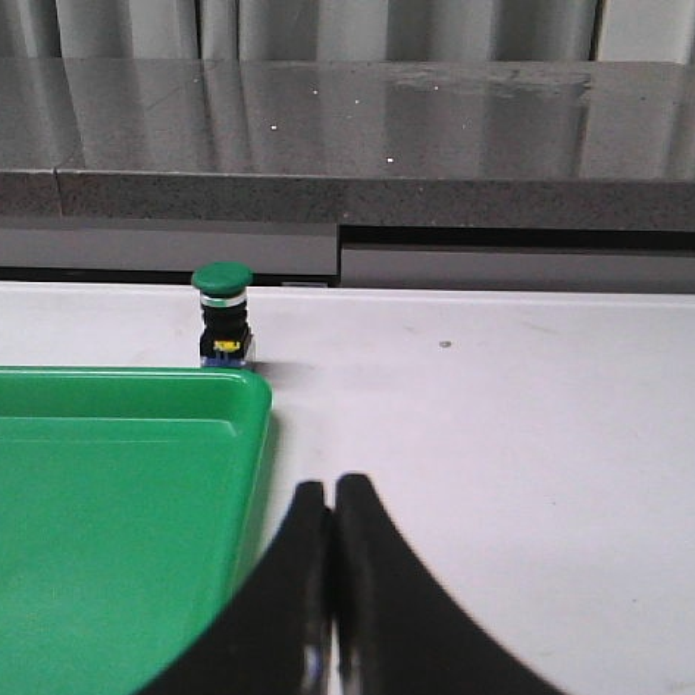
sideways offset of the green tray located at x=59, y=517 from fingertips (centimeters; positive means left) = +14
the green tray located at x=59, y=517 ahead of fingertips along the gripper's pointing direction (centimeters) = 22
